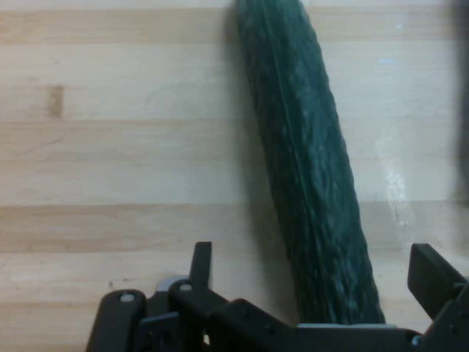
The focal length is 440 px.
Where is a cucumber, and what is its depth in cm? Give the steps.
Position in the image: (305, 150)
Edge pixels: (268, 170), (346, 153)
Apparent span = sqrt((346 - 268)^2 + (170 - 153)^2) = 80 px
Real span: about 3.7 cm
Depth = focal length * real span / apparent span = 440 * 3.7 / 80 = 20.4 cm
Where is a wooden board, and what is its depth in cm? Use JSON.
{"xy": [133, 161], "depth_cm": 23.5}
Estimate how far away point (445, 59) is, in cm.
25.3
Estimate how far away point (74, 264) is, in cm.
22.0
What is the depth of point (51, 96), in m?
0.246
